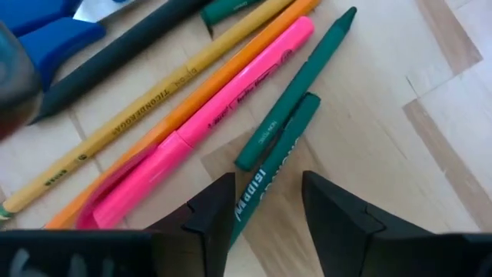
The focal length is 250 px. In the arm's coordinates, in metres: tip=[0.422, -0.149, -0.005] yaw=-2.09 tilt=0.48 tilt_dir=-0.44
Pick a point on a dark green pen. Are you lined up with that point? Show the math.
Dark green pen: at (270, 171)
Where the gripper would land: (270, 184)
Gap right in the image ≈ 0.000 m
Gap up in the image ≈ 0.006 m
Image right, in the arm's axes = (cos(yaw), sin(yaw)) = (cos(-2.09), sin(-2.09)) = (-0.496, -0.868)
Image up, in the arm's axes = (-sin(yaw), cos(yaw)) = (0.868, -0.496)
Move = gap right × image right + gap up × image up = 0.000 × (-0.496, -0.868) + 0.006 × (0.868, -0.496) = (0.005, -0.003) m
Goal = tip + move = (0.422, -0.149) + (0.005, -0.003) = (0.427, -0.152) m
Length of the move = √(0.005² + (-0.003)²) = 0.006 m
Lined up (within 0.02 m)? 0.006 < 0.02, so yes
